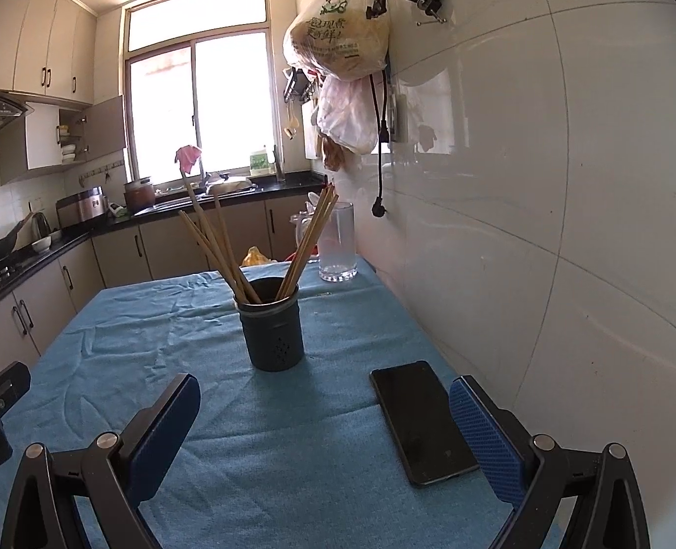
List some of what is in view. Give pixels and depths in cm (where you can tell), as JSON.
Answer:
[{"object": "glass pitcher", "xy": [338, 242]}, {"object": "chopsticks", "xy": [227, 254], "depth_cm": 35.3}, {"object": "smartphone", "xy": [421, 424], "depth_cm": 26.9}, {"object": "dark perforated utensil holder", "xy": [273, 330], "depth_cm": 34.6}]

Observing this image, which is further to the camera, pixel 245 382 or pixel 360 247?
pixel 360 247

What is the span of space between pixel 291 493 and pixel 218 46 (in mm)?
2504

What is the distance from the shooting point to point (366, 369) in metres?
0.369

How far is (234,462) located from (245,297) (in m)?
0.196

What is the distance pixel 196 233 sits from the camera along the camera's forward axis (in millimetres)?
335

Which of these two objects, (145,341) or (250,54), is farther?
(250,54)

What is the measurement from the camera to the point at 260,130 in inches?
76.35

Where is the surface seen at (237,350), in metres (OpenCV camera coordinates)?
(-0.146, 0.109, 0.413)

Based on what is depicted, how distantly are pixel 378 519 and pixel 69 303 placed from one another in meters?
1.644

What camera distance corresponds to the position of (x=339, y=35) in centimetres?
52.3

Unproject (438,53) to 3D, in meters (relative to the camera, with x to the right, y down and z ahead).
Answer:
(0.186, -0.403, 0.420)

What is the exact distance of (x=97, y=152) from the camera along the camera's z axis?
5.171ft

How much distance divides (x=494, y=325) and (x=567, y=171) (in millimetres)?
266

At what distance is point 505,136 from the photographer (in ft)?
1.112

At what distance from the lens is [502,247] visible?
1.300 feet

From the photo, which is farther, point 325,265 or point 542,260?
point 325,265

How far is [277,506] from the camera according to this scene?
19.6cm
